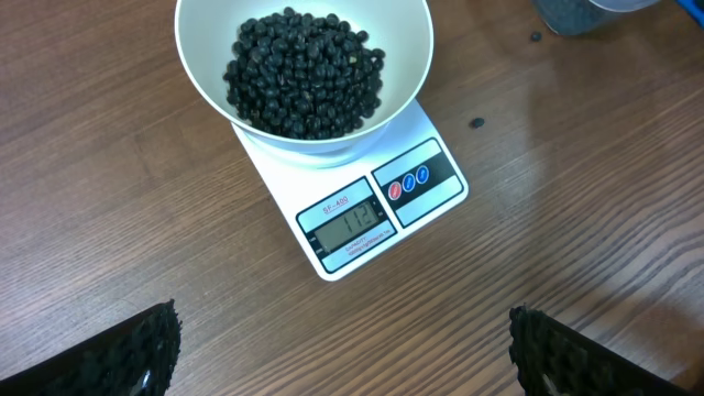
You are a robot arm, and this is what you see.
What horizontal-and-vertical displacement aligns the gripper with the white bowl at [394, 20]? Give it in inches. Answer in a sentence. 1.3 inches to the right and 3.0 inches up should do it.
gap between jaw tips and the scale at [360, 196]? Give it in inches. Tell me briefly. Roughly 8.0 inches.
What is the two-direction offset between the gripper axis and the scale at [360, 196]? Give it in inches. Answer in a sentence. In the gripper's frame, pointing the fingers straight at the scale at [360, 196] calls for a shift of 0.2 inches to the right and 2.2 inches down.
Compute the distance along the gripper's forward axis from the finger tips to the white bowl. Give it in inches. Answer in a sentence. The white bowl is 9.4 inches ahead.
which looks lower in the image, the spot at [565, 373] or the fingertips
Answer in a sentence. The spot at [565, 373] is lower in the image.
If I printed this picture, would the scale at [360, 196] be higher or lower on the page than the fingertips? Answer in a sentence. The scale at [360, 196] is higher in the picture.
